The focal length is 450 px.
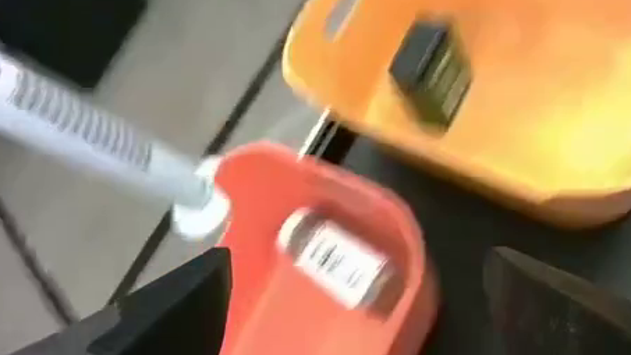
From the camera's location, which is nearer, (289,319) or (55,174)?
(289,319)

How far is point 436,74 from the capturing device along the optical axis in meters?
0.34

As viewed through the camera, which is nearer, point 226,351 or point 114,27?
point 226,351

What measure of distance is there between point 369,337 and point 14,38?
2.38m

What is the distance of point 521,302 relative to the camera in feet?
0.29

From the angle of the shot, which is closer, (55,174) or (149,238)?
(149,238)

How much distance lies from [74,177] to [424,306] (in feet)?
7.48

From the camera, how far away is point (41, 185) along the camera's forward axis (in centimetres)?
233.8

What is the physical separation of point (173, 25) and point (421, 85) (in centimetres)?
220.6

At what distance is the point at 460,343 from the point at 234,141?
1487mm

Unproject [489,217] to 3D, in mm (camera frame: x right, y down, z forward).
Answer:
(137, 32, 353)

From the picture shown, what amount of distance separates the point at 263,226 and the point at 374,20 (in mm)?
212

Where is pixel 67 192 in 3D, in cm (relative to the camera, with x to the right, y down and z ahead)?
(-120.6, 7.5, 219.0)

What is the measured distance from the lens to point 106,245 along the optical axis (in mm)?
1891

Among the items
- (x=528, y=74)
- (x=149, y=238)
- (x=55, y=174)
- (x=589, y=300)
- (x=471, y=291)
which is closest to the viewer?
(x=589, y=300)

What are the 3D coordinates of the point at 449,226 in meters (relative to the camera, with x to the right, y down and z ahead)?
(0.109, 0.040, 0.366)

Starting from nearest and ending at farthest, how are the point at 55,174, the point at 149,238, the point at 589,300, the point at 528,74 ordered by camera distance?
the point at 589,300, the point at 528,74, the point at 149,238, the point at 55,174

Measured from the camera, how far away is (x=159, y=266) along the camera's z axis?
169.2cm

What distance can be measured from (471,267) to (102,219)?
194.4cm

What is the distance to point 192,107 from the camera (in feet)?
6.37

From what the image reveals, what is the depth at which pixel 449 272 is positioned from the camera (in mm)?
353

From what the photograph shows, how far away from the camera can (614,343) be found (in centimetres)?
6.5

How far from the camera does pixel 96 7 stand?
7.617ft
